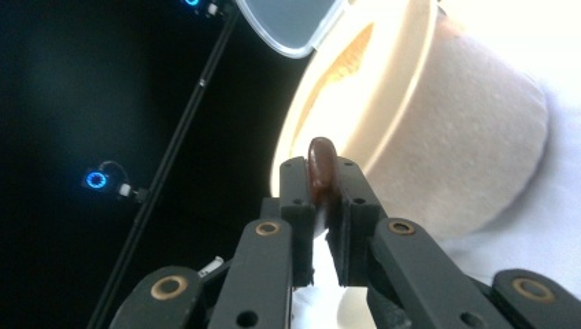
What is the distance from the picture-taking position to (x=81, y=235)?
3.438 ft

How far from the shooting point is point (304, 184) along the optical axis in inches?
3.56

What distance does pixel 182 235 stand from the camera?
1176mm

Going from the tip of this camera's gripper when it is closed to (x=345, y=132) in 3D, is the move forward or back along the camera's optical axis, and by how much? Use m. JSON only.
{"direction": "forward", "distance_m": 0.049}

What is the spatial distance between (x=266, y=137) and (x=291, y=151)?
107.6 cm

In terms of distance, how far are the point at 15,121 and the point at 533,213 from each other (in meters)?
1.39

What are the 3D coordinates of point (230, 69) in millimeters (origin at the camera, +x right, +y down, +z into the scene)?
(-267, -428, 1345)

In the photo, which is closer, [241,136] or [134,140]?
[134,140]

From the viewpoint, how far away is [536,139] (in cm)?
18.9

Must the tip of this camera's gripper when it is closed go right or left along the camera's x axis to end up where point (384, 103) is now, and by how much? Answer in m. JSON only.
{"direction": "right", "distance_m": 0.039}

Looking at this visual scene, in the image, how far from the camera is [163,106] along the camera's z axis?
1.21 meters

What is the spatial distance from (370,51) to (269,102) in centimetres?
124.6

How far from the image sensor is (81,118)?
1.09 meters

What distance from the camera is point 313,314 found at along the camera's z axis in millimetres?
428

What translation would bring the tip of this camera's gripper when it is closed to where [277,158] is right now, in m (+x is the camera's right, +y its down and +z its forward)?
(-0.021, -0.012, 0.189)

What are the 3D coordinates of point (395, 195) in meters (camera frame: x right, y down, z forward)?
(0.067, 0.020, 0.188)

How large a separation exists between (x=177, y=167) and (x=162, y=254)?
33.7cm

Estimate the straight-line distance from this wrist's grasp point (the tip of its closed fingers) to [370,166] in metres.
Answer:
0.06

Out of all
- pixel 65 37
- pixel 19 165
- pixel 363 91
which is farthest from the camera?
pixel 65 37

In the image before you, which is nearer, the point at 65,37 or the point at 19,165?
the point at 19,165

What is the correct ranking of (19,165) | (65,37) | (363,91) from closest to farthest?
(363,91)
(19,165)
(65,37)

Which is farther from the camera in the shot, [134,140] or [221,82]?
[221,82]

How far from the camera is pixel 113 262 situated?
1064 mm

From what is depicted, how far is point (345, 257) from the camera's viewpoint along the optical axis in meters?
0.08

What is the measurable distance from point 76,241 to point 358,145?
1217 millimetres

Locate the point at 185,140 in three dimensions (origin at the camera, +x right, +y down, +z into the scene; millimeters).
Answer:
(-428, -96, 1222)

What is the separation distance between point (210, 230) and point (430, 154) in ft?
3.80
